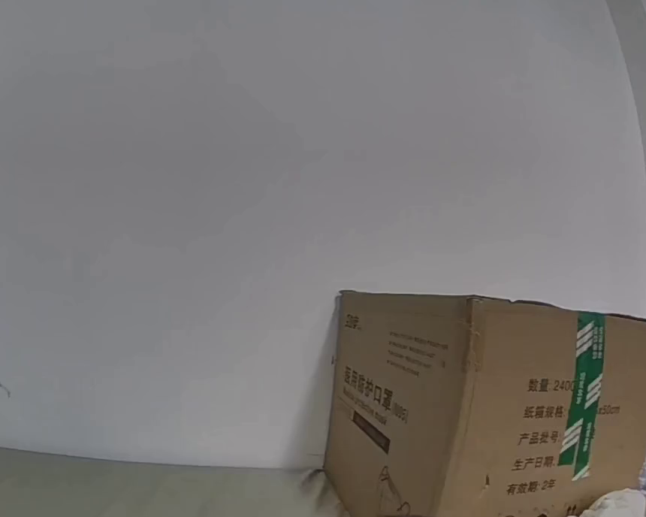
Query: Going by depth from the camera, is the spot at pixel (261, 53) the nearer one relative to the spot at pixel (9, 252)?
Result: no
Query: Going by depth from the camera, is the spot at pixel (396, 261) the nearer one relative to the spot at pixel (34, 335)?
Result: no
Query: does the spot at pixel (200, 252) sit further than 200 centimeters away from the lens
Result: no
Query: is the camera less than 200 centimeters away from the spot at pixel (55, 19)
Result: yes
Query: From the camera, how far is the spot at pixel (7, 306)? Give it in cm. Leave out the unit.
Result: 92.1
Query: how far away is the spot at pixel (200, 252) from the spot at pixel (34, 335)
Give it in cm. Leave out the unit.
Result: 51.0
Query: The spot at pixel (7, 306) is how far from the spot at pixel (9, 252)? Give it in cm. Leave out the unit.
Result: 15.1
